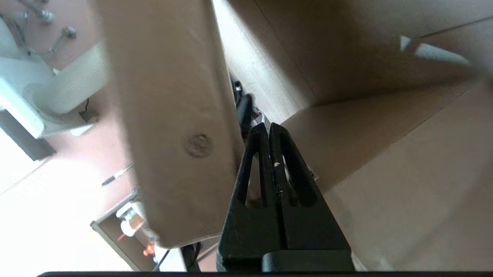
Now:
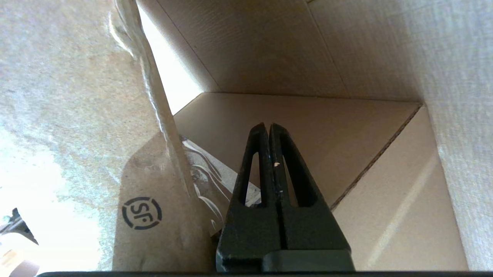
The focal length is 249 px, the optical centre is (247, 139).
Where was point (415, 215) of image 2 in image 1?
out of view
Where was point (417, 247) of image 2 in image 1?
out of view
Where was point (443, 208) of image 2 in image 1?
out of view
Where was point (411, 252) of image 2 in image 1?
out of view
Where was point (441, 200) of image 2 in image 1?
out of view
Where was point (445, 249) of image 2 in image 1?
out of view
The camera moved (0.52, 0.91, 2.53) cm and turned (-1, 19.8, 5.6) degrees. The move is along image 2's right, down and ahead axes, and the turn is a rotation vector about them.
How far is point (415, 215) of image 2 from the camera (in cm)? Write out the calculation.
Same point in image 1: out of view, so can't triangulate
Depth by eye ≈ 13.8 cm
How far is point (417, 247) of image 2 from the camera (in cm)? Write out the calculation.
Same point in image 1: out of view, so can't triangulate
Depth by eye ≈ 14.2 cm
